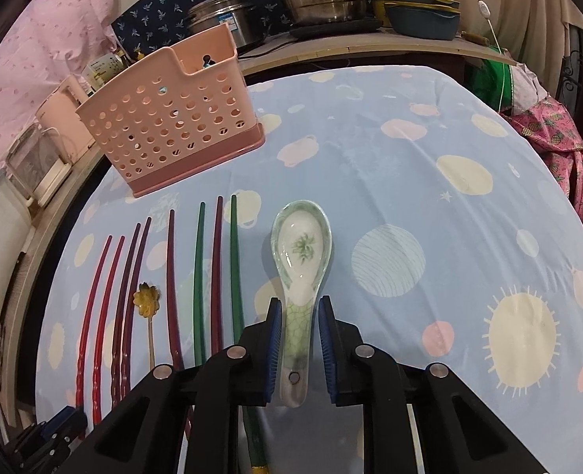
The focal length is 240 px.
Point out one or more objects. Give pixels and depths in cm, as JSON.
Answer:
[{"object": "pink holder", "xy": [169, 125], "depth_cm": 21.1}]

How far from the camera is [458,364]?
9.5 cm

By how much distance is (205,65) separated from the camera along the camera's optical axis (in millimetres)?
216

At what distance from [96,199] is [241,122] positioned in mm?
303

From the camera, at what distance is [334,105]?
0.911ft

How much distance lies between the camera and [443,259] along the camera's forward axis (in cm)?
13.1

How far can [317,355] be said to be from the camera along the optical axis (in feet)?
0.40

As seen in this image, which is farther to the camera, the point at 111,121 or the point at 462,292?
the point at 111,121

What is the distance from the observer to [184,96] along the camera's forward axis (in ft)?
0.63

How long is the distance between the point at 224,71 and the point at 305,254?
0.18 m

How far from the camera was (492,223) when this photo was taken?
0.436 feet

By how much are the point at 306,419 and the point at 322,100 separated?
343 millimetres

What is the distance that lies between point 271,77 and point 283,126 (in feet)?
1.09

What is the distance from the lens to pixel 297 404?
0.11 meters

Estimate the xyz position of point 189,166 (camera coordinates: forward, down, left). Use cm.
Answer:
(25.3, -8.0, 11.6)

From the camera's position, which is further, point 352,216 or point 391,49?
point 391,49

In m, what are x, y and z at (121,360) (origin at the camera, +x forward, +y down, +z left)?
(0.146, 0.100, 0.143)

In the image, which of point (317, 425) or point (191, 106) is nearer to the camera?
point (317, 425)
